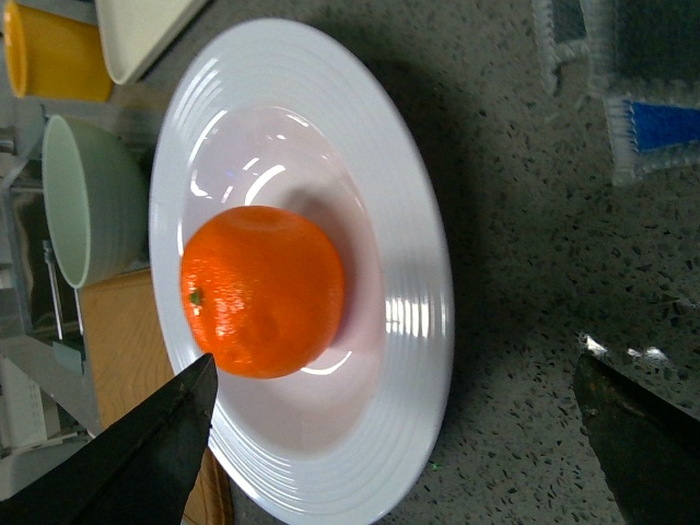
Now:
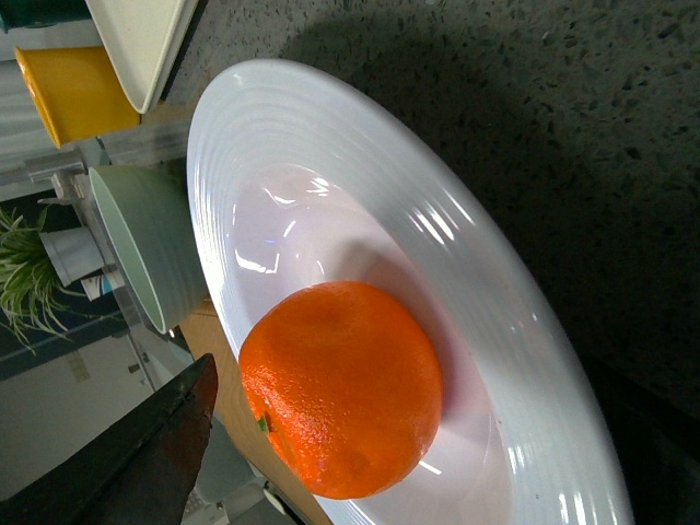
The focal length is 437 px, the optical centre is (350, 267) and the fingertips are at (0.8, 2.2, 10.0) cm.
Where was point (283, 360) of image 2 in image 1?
[225, 238]
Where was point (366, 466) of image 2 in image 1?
[276, 332]
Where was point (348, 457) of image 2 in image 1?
[263, 318]
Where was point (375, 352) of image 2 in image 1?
[301, 245]
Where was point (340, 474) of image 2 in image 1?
[253, 333]
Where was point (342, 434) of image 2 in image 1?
[262, 297]
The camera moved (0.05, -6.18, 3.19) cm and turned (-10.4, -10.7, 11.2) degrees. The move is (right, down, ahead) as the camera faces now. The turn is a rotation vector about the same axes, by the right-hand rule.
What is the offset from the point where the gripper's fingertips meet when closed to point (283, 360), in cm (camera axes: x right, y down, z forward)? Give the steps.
Same point in image 1: (225, 238)
Lens distortion: small
Corrected for the turn = (225, 238) rotated by (10.4, 10.7, -11.2) degrees = (297, 176)
Disparity in y = 176 - 360 = -184 px
Pixels from centre = 176 - 267 = -91 px
Depth = (focal length × move down - pixels from centre × move ahead) / disparity = (437 × (-6.18) - (-91) × 3.19) / (-184) = (-2700.66 - (-290.29)) / (-184) = -2410.37 / (-184) = 13.1 cm
Right of the camera = (x - centre x) × depth / focal length = (283 - 350) × 13.1 / 437 = -2.0 cm
Down from the camera = (y - centre y) × depth / focal length = (360 - 267) × 13.1 / 437 = 2.8 cm
From the fingertips = (right, down, depth) - fingertips = (-2.0, 2.8, 13.1) - (0.8, 2.2, 10.0) = (-2.8, 0.6, 3.1) cm
Would the fingertips close on that exact spot? no
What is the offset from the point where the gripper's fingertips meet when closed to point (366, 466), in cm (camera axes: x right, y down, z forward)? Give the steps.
Same point in image 1: (276, 332)
Lens distortion: small
Corrected for the turn = (276, 332) rotated by (10.4, 10.7, -11.2) degrees = (364, 257)
Disparity in y = 257 - 466 = -209 px
Pixels from centre = 257 - 267 = -10 px
Depth = (focal length × move down - pixels from centre × move ahead) / disparity = (437 × (-6.18) - (-10) × 3.19) / (-209) = (-2700.66 - (-31.9)) / (-209) = -2668.76 / (-209) = 12.8 cm
Right of the camera = (x - centre x) × depth / focal length = (366 - 350) × 12.8 / 437 = 0.5 cm
Down from the camera = (y - centre y) × depth / focal length = (466 - 267) × 12.8 / 437 = 5.8 cm
From the fingertips = (right, down, depth) - fingertips = (0.5, 5.8, 12.8) - (0.8, 2.2, 10.0) = (-0.3, 3.6, 2.8) cm
Would the fingertips close on that exact spot? no
